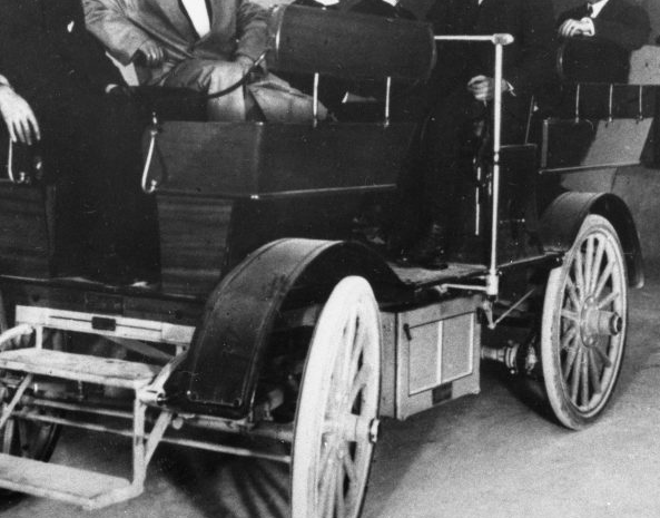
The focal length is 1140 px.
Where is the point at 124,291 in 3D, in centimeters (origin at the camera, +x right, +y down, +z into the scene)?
(-62, 10, 344)

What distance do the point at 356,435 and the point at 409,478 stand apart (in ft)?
3.06

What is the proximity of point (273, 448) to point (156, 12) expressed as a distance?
178 cm

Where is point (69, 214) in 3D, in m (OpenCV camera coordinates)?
(-0.80, -0.14, 3.52)

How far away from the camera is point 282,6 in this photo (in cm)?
310

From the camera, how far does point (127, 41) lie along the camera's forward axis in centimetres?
410

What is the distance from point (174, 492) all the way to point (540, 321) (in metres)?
1.54

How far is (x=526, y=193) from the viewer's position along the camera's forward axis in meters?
4.29

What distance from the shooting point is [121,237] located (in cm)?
367

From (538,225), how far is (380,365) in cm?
127

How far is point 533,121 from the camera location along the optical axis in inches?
174

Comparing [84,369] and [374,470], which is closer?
[84,369]

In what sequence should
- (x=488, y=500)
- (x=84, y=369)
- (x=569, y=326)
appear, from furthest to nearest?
1. (x=569, y=326)
2. (x=488, y=500)
3. (x=84, y=369)

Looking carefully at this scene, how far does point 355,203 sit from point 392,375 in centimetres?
58

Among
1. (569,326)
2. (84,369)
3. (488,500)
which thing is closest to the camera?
(84,369)

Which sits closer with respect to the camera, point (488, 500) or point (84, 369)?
point (84, 369)

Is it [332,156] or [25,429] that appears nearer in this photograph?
[332,156]

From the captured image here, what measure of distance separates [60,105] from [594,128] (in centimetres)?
235

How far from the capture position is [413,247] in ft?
13.7

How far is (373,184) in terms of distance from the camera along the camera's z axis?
3.70 meters

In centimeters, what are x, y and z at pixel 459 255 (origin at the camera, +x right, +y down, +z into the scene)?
(46, -1, 410)

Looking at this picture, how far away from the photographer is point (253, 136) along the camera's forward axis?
120 inches

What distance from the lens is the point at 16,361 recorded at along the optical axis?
3.40m
